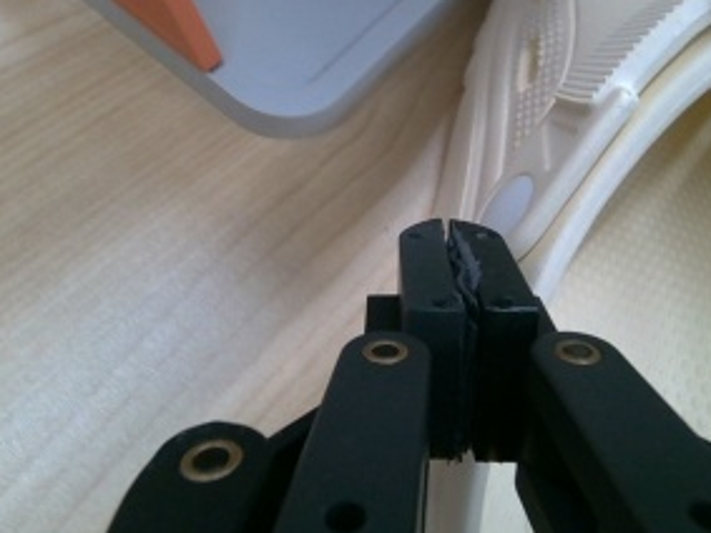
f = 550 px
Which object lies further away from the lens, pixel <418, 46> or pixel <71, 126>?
pixel <418, 46>
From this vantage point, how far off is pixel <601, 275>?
about 6.6 in
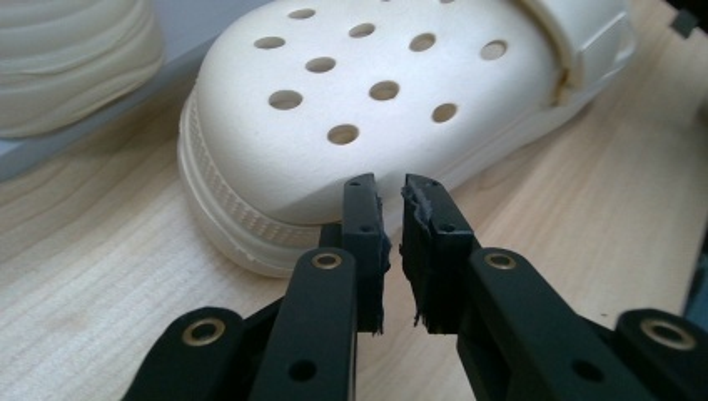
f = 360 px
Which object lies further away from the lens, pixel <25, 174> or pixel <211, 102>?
pixel <25, 174>
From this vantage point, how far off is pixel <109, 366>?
about 4.7 in
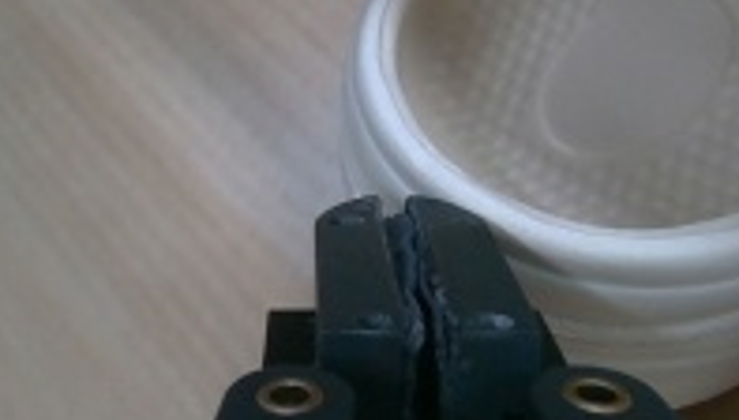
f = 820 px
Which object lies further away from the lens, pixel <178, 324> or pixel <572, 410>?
pixel <178, 324>
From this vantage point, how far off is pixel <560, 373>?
about 3.0 in
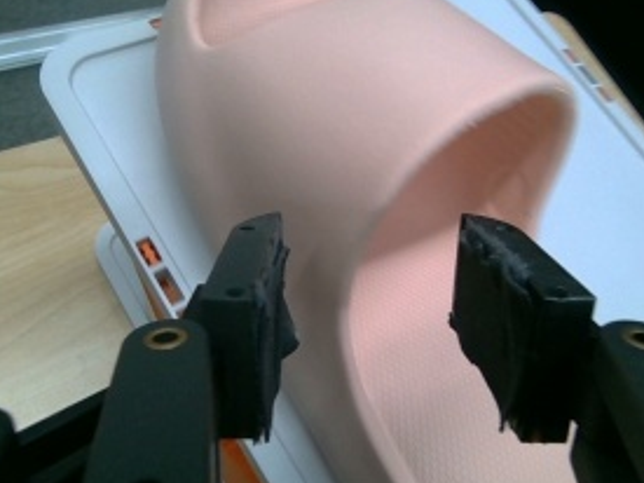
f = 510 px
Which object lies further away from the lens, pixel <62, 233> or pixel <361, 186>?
pixel <62, 233>
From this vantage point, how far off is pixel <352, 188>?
about 4.5 in
